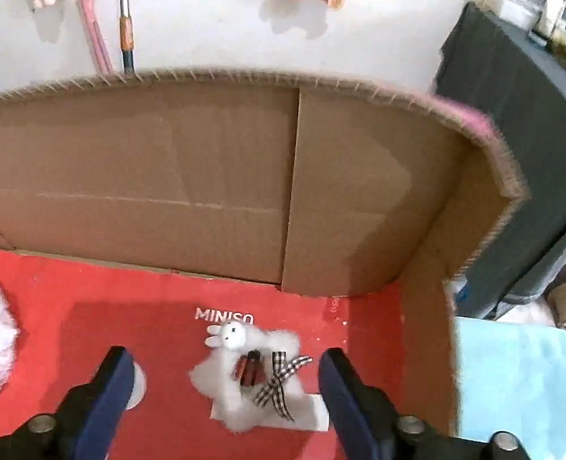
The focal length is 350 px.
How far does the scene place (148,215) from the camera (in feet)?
0.56

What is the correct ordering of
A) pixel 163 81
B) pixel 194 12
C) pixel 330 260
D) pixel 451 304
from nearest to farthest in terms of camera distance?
pixel 163 81, pixel 451 304, pixel 330 260, pixel 194 12

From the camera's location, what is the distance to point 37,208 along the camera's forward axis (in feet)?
0.57

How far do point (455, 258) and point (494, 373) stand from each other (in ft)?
0.42

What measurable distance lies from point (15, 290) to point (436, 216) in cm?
27.1

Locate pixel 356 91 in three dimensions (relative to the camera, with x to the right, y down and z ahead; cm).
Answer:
(2.5, -4.5, 10.8)

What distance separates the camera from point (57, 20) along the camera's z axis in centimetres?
82.7

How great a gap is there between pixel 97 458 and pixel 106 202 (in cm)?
13.3

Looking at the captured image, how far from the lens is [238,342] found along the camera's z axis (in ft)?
0.58

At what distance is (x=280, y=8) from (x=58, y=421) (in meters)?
1.02

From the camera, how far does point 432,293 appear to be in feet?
0.49

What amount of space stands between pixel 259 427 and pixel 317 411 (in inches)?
1.29

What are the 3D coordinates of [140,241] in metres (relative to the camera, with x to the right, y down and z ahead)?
(-0.082, 0.006, 0.192)

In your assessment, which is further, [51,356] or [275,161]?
[51,356]

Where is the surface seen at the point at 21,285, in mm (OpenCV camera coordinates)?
(-189, 37, 201)

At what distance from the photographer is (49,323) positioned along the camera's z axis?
0.19 metres

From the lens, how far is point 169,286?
20.9cm

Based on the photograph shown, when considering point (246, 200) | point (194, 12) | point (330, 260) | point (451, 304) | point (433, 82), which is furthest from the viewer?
point (433, 82)

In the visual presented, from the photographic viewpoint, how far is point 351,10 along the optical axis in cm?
82.4

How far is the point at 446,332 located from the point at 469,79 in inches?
34.32

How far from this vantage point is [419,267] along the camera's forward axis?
0.16m

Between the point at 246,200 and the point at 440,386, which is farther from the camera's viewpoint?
the point at 246,200
